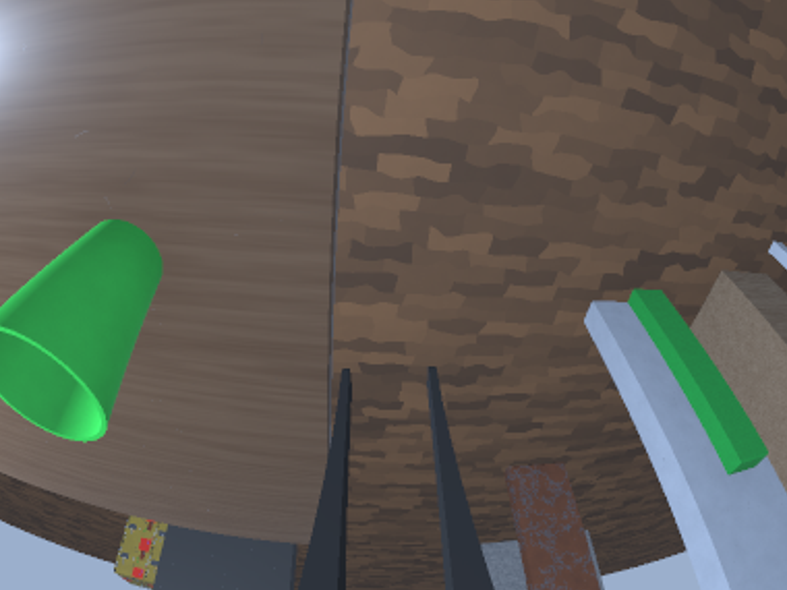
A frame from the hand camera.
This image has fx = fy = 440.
> Should the hand be moved left or right to match up with the surface at [206, 73]?
Left.
> How far past the fingertips, in the pointing direction, is the cup seen at [75, 330]?
18mm.
> Sideways adjustment for the cup seen at [75, 330]?
Left: 137mm.
> Please report the distance between the fingertips and the surface at [206, 166].
153mm.
> Depth to the surface at [206, 73], please.
192mm.
